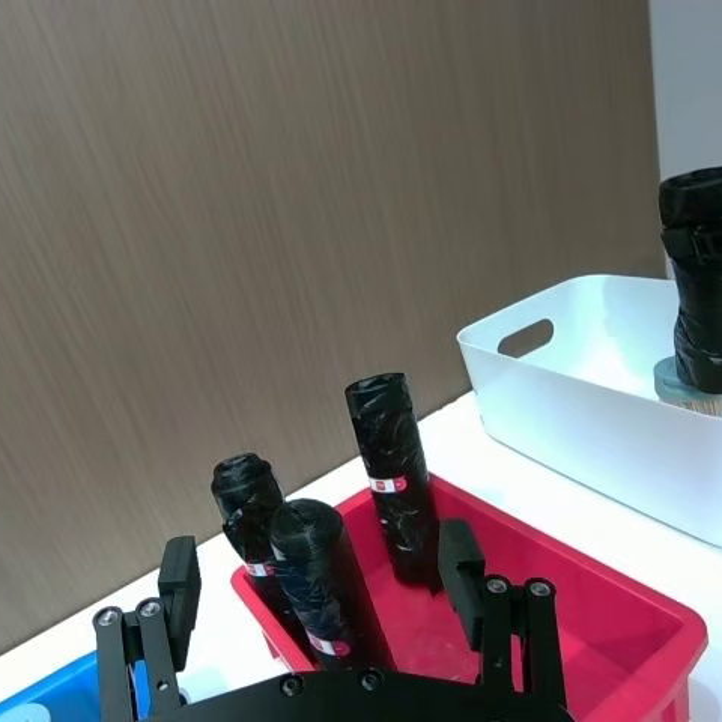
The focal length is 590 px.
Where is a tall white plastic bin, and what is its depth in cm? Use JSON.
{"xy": [573, 405], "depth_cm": 46.9}
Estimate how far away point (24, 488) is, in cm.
52.0
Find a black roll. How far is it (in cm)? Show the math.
Position in the image: (319, 575)
Edge pixels: (292, 602), (361, 577)
Apparent size = √((361 − 292)² + (602 − 577)²) = 73 px
True size ≈ 3.9 cm
Depth = focal length × true size ÷ apparent size = 590 × 3.9 ÷ 73 = 31.5 cm
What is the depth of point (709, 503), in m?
0.391
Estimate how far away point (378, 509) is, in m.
0.449
